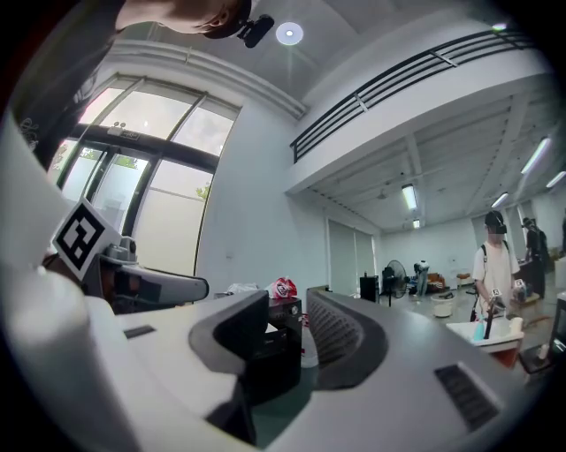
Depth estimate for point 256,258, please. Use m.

roughly 1.770 m

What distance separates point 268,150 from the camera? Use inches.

roughly 92.3 in

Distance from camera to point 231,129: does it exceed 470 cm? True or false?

false

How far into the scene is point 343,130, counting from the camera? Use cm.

roughly 146.3 cm

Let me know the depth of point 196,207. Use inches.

roughly 66.1 in

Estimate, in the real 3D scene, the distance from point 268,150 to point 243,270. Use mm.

roughly 2158 mm

